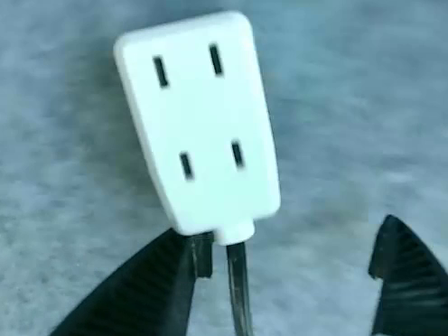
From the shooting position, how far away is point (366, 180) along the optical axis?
119mm

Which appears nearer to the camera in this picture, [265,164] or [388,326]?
[388,326]

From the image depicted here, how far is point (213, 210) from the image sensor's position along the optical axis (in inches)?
4.31

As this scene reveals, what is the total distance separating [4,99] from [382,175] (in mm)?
108

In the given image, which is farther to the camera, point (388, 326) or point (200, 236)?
point (200, 236)

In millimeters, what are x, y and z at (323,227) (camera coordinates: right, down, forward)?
(31, 19, 128)

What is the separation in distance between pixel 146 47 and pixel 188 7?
0.058ft

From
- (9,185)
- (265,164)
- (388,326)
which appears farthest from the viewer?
(9,185)

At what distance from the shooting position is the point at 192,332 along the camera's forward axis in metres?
0.151

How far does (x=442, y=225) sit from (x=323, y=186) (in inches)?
1.57

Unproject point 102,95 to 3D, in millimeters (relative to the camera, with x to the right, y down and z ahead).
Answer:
(-33, -20, 112)

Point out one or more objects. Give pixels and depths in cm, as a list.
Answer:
- white outlet block (198, 120): 9.9 cm

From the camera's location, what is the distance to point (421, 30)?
99 millimetres

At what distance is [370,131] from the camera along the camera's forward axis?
0.112m

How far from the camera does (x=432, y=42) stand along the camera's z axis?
0.328ft

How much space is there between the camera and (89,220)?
5.06 inches

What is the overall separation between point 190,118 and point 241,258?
1.86 inches

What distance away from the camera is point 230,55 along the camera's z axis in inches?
3.63
